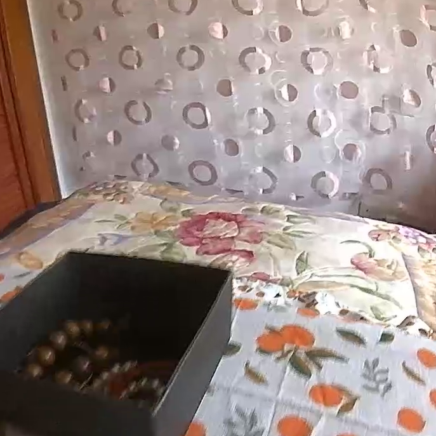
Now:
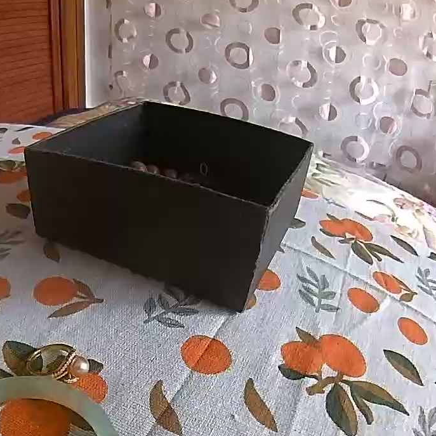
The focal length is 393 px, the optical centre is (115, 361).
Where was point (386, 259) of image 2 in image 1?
[328, 363]
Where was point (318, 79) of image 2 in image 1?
[276, 123]
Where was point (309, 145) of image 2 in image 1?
[226, 271]
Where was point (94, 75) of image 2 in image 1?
[64, 161]
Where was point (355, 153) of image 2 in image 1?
[326, 189]
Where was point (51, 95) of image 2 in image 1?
[20, 194]
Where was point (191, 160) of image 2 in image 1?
[122, 305]
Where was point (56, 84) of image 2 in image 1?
[23, 182]
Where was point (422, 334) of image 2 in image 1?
out of view
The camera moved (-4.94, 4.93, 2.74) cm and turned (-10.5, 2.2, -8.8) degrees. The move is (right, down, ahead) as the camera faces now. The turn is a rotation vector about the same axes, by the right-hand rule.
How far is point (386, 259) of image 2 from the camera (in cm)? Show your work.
Match in image 1: (328, 363)
Lens distortion: too large to triangulate
Depth by eye: about 21.6 cm
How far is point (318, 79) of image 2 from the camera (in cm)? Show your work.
Match in image 1: (276, 123)
Lens distortion: too large to triangulate
Depth by eye: about 131.2 cm
